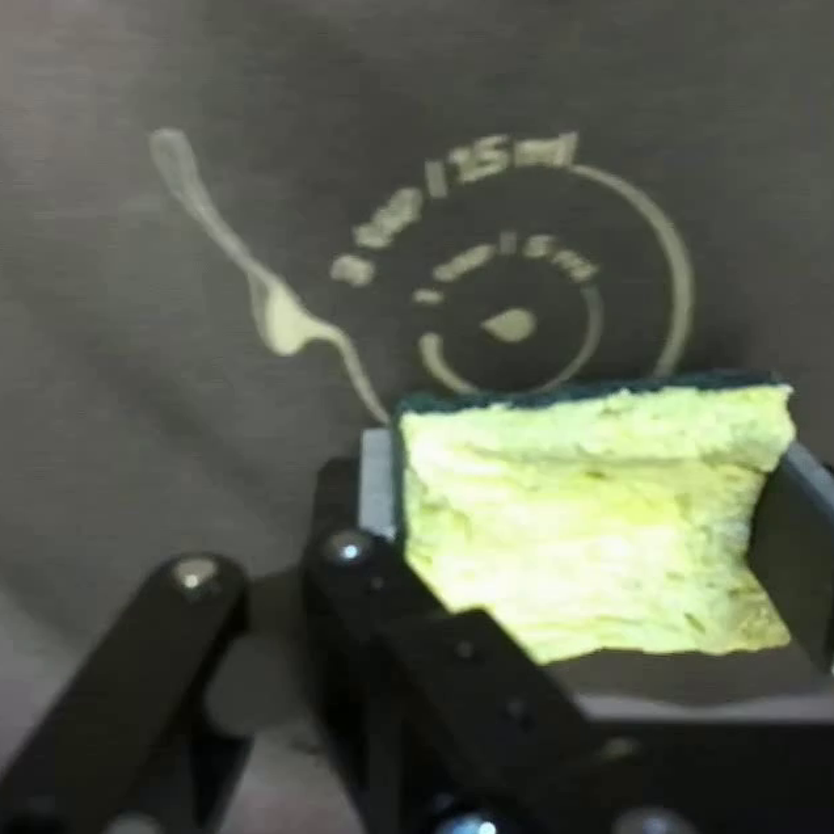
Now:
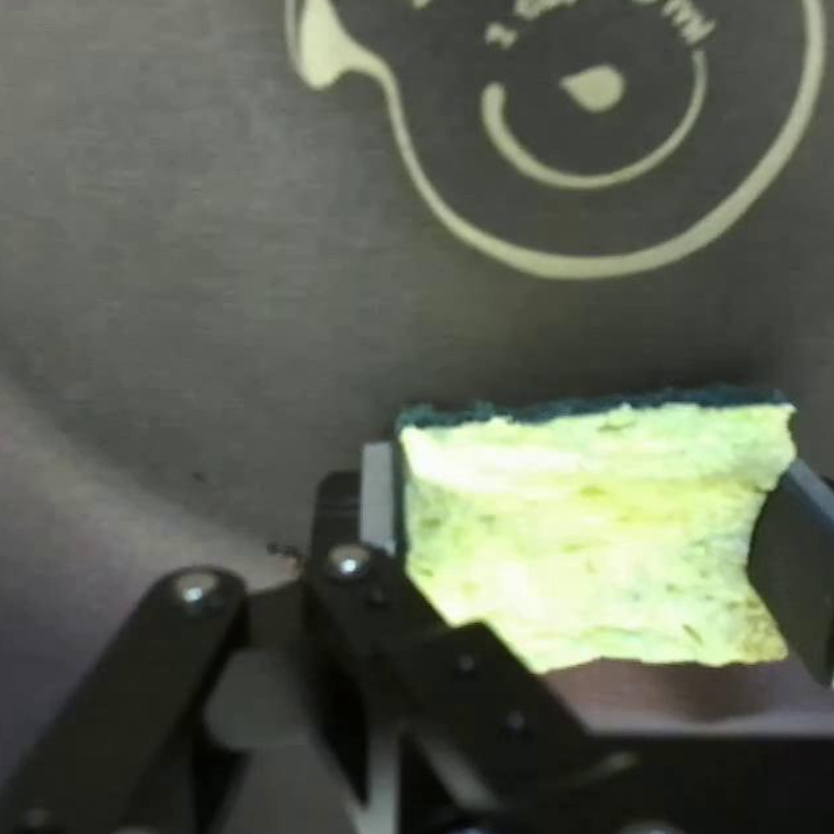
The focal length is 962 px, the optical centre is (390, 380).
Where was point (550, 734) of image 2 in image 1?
on the gripper
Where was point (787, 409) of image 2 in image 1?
moved
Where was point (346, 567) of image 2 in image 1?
on the gripper
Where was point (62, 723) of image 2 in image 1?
on the gripper
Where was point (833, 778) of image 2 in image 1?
on the gripper
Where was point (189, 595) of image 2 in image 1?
on the gripper
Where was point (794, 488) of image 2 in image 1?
on the gripper
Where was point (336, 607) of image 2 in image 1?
on the gripper
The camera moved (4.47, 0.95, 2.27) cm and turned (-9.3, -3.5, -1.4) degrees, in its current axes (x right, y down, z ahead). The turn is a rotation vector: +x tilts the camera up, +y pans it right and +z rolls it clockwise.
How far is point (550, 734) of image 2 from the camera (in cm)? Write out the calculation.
Same point in image 1: it moves with the camera, so can't triangulate
Depth ≈ 8.6 cm
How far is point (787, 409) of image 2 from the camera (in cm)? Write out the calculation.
Same point in image 1: it moved, so can't triangulate
Depth ≈ 15.2 cm
